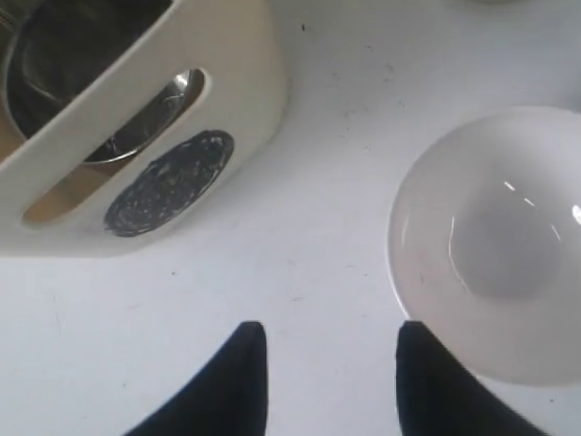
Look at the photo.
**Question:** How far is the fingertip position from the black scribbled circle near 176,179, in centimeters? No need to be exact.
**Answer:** 13 cm.

